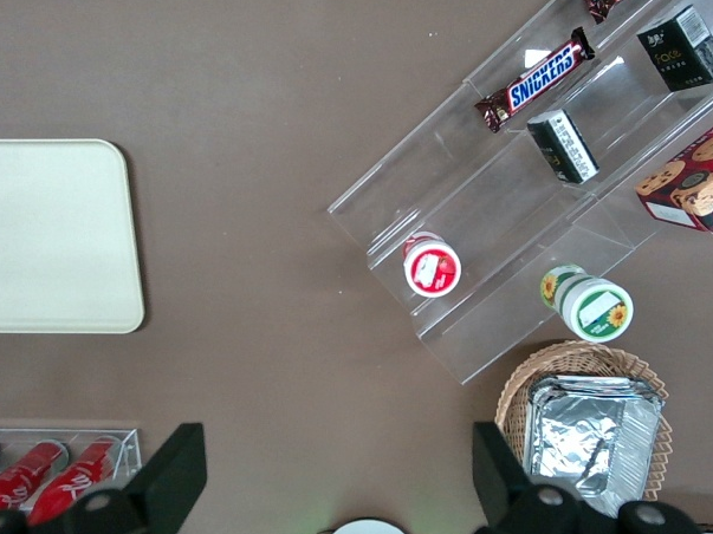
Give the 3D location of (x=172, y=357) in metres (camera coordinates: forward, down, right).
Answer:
(0.655, 0.124, -0.252)

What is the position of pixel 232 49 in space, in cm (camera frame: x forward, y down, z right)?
(54.9, -25.3, -14.3)

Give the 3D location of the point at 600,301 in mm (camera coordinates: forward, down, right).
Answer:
(371, 28, 195)

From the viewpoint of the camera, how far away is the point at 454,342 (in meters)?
0.59

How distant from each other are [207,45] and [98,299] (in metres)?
0.35

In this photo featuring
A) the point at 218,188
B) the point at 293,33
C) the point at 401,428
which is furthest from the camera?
the point at 401,428

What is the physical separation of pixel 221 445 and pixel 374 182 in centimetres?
44.1

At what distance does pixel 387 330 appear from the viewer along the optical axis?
0.63 metres

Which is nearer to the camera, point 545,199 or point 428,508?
point 545,199

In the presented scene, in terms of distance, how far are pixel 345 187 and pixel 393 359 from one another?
0.24m

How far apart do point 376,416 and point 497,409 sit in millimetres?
165

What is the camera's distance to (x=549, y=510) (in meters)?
0.09

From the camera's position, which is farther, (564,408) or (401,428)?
(401,428)

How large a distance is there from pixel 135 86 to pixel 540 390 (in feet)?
2.01

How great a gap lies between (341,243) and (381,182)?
0.09 m

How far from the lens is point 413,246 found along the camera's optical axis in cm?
42.6

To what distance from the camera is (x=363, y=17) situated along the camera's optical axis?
0.53m

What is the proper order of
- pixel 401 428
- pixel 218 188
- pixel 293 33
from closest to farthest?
1. pixel 293 33
2. pixel 218 188
3. pixel 401 428

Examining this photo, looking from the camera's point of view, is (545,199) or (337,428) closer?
(545,199)

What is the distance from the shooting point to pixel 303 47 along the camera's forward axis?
1.784ft

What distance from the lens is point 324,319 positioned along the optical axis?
0.63 m

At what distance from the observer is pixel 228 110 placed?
567 mm

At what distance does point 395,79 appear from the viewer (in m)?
0.55
